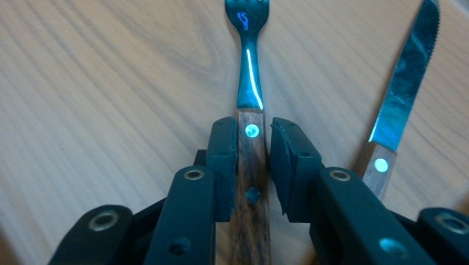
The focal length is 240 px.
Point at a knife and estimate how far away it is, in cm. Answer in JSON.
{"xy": [376, 160], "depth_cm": 10.4}
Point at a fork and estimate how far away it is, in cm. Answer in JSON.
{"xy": [247, 11], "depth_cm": 12.3}
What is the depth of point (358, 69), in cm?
12.4
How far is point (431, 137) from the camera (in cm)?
11.8
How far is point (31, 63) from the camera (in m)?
0.11
